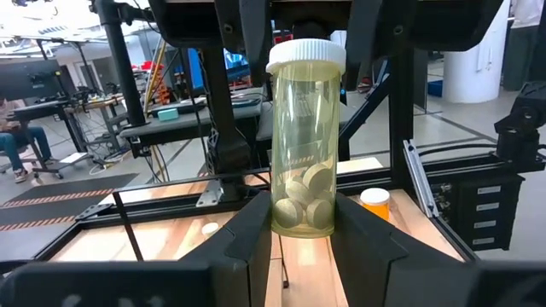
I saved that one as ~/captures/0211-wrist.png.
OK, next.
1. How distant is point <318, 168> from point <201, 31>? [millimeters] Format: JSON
{"value_mm": 127}
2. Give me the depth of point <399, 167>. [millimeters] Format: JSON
{"value_mm": 554}
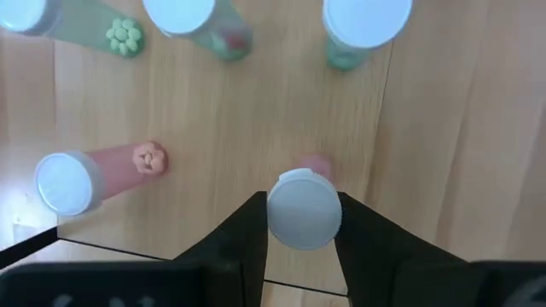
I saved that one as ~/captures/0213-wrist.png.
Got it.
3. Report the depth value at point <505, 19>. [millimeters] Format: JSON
{"value_mm": 170}
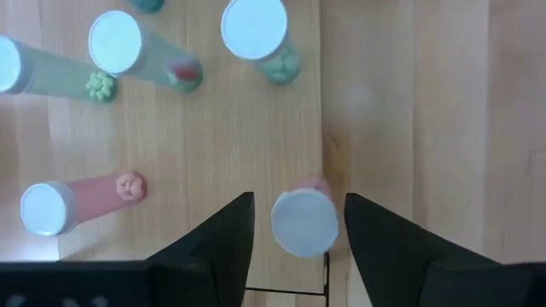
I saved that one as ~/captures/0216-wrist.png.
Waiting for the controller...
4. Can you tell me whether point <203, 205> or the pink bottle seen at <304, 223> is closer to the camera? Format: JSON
{"value": "pink bottle seen at <304, 223>"}
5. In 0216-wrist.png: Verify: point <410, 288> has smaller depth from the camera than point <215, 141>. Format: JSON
{"value": true}
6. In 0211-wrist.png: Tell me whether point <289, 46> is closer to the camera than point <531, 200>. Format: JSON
{"value": true}
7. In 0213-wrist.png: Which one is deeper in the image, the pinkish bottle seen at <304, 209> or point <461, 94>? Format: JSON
{"value": "point <461, 94>"}
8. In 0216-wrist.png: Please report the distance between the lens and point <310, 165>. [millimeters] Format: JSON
{"value_mm": 165}
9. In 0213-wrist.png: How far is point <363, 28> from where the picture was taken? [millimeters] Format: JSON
{"value_mm": 85}
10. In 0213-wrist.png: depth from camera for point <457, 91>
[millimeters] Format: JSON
{"value_mm": 180}
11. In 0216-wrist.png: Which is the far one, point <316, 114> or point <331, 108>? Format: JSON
{"value": "point <331, 108>"}
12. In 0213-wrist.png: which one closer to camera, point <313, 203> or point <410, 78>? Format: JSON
{"value": "point <313, 203>"}
